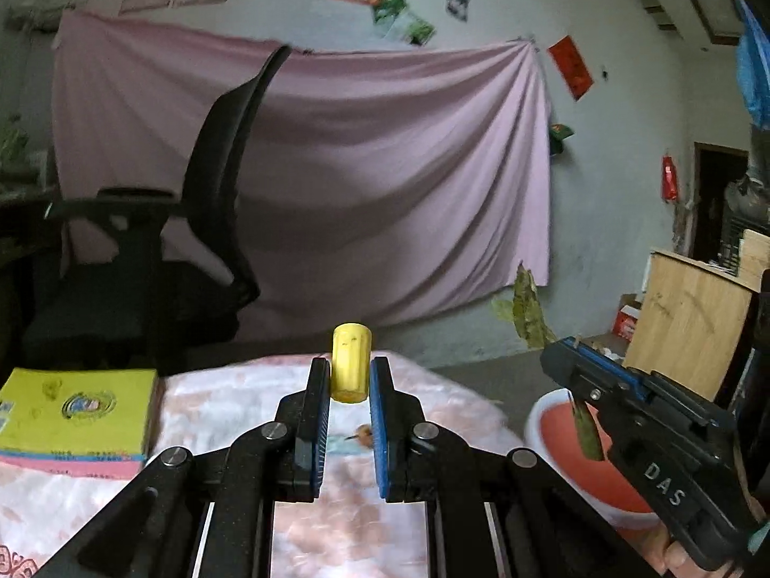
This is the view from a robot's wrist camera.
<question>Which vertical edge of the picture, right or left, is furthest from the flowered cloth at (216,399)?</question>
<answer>right</answer>
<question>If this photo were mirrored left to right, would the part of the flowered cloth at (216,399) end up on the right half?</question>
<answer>yes</answer>
